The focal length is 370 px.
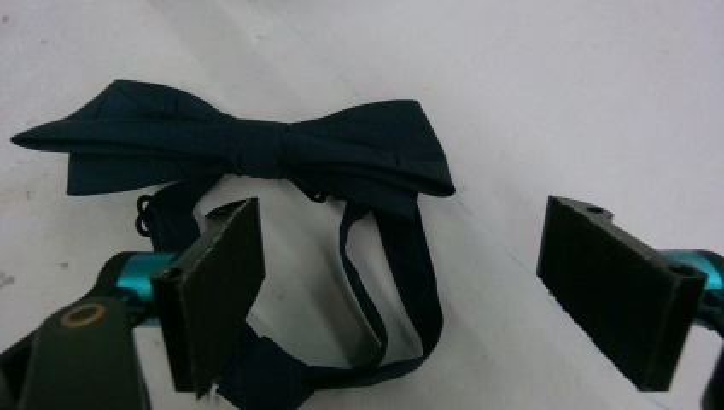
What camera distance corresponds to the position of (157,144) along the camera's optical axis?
106mm

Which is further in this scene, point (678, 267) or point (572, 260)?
point (572, 260)

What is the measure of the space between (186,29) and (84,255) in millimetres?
96

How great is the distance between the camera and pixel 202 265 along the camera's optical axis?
0.222 feet

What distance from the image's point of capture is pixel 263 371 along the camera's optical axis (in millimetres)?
104

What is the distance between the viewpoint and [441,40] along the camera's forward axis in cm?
15.3

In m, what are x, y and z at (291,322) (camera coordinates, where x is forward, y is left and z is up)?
(0.121, 0.023, -0.038)

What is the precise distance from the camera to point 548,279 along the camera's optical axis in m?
0.09

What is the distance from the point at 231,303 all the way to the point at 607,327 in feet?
0.26

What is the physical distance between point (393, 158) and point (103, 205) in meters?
0.10

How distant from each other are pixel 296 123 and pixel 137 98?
0.179 feet

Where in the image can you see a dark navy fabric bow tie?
(256, 149)

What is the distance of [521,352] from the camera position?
0.12 m

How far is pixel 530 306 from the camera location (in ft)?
0.41

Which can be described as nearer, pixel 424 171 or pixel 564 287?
pixel 564 287

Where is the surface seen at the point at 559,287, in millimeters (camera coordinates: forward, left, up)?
(90, -48, -20)

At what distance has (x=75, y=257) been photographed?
0.12 m

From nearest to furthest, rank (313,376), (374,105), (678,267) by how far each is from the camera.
1. (678,267)
2. (313,376)
3. (374,105)
